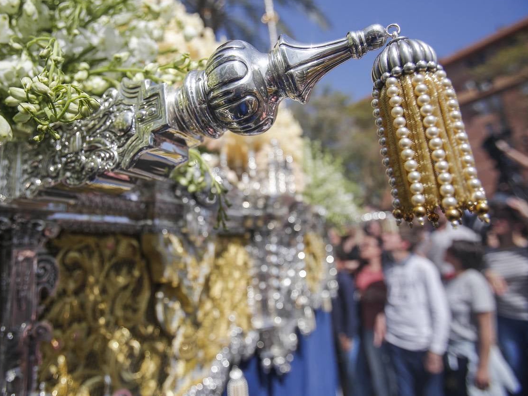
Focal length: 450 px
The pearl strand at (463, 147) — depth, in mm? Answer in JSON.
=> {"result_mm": 339}
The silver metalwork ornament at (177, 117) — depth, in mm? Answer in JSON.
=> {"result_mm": 397}
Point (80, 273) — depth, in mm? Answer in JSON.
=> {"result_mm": 627}
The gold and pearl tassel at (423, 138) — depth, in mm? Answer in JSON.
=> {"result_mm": 345}
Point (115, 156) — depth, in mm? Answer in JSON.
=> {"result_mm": 416}
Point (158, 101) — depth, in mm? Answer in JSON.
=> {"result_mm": 402}
